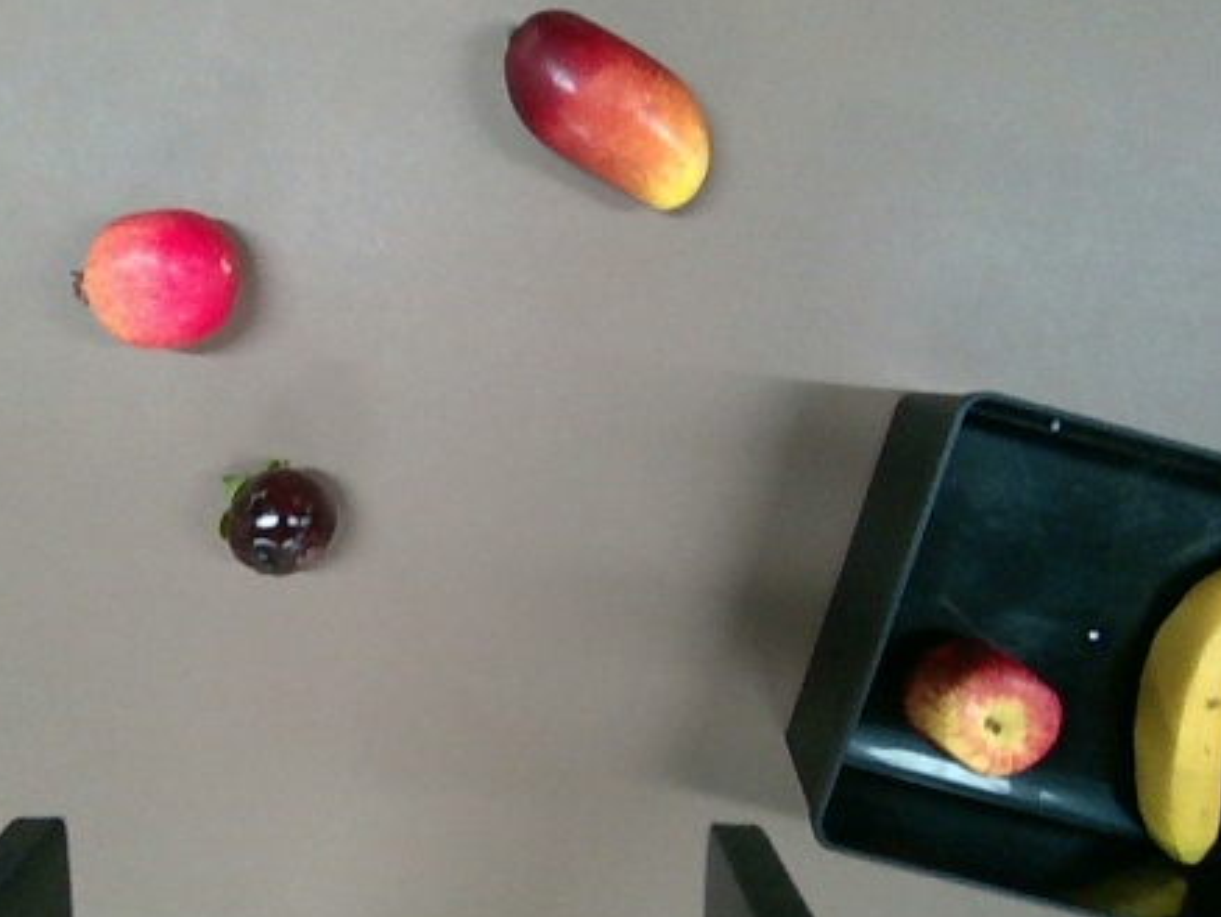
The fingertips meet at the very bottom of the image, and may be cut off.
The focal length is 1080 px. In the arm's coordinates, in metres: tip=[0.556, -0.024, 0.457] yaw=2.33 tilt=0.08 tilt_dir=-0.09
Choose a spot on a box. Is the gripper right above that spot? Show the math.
Box: at (862, 628)
Where the gripper would land: (484, 468)
Offset right in the image ≈ 0.194 m
Offset up in the image ≈ -0.076 m
Image right, in the arm's axes = (cos(yaw), sin(yaw)) = (cos(2.33), sin(2.33)) = (-0.688, 0.725)
Image up, in the arm's axes = (-sin(yaw), cos(yaw)) = (-0.725, -0.688)
Move = offset right * image right + offset up * image up = 0.194 * (-0.688, 0.725) + (-0.076) * (-0.725, -0.688) = (-0.078, 0.193) m
Goal = tip + move = (0.556, -0.024) + (-0.078, 0.193) = (0.478, 0.169) m
Distance to move = sqrt((-0.078)^2 + 0.193^2) = 0.208 m
Lined up (within 0.02 m)? 0.208 >= 0.02, so no
